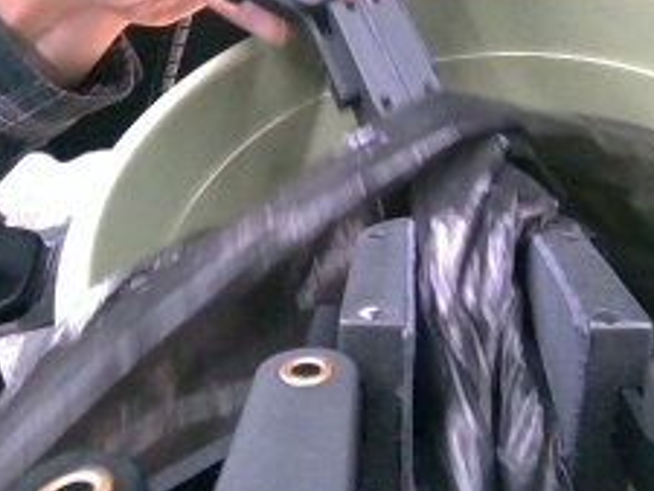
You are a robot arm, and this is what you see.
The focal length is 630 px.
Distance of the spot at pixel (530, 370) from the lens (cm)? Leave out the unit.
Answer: 8.8
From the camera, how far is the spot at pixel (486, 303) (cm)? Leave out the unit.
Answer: 9.1
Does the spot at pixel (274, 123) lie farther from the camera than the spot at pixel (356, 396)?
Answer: Yep
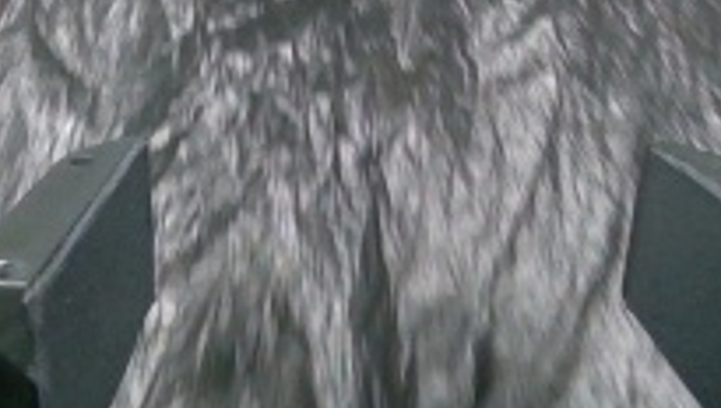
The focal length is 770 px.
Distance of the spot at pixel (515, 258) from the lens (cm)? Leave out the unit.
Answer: 14.5
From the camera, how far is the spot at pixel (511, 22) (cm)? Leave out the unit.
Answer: 16.6
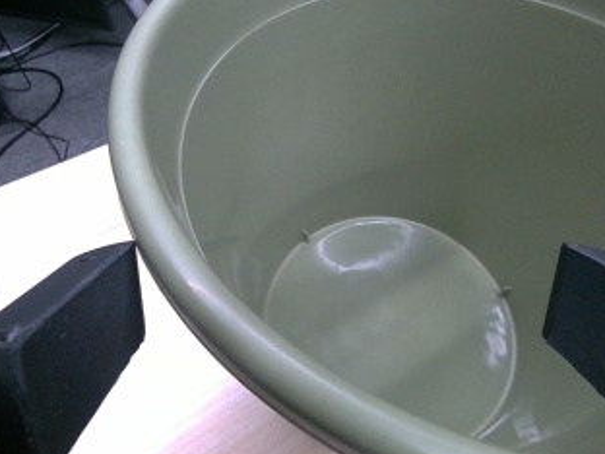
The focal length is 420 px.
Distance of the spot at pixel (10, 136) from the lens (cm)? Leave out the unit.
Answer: 139.3
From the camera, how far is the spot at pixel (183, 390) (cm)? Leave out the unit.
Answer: 25.8
